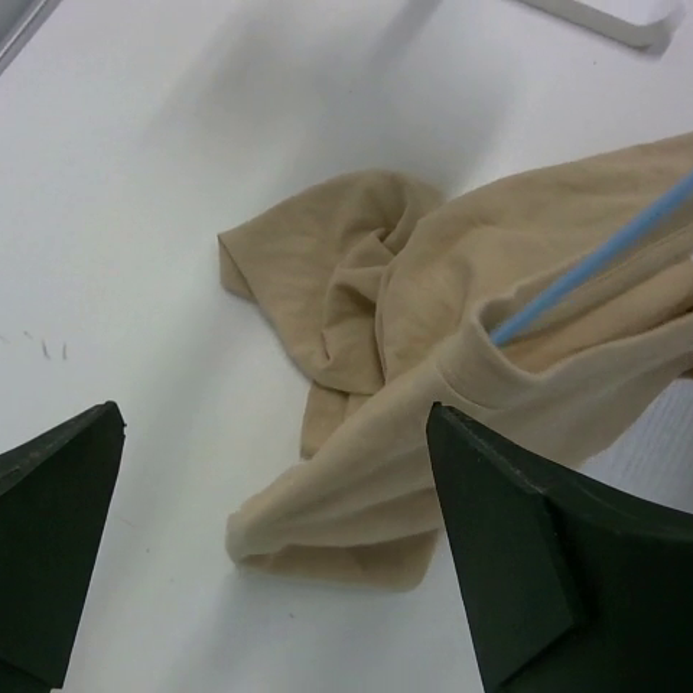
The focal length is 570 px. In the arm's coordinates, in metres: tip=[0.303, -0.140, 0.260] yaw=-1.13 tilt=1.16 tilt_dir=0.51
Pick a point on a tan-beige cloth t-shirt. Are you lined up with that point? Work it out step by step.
Tan-beige cloth t-shirt: at (381, 280)
Spot straight below the gripper: (352, 476)
Gap right in the picture ≈ 0.028 m
Gap up in the picture ≈ 0.122 m
Picture right, in the arm's axes = (cos(yaw), sin(yaw)) = (cos(-1.13), sin(-1.13)) = (0.427, -0.904)
Picture up, in the arm's axes = (-sin(yaw), cos(yaw)) = (0.904, 0.427)
Move = gap right * picture right + gap up * picture up = 0.028 * (0.427, -0.904) + 0.122 * (0.904, 0.427) = (0.122, 0.027) m
New position = tip + move = (0.303, -0.140) + (0.122, 0.027) = (0.425, -0.113) m
Distance to move = sqrt(0.122^2 + 0.027^2) = 0.125 m
Lined up (within 0.02 m)? 0.125 >= 0.02, so no
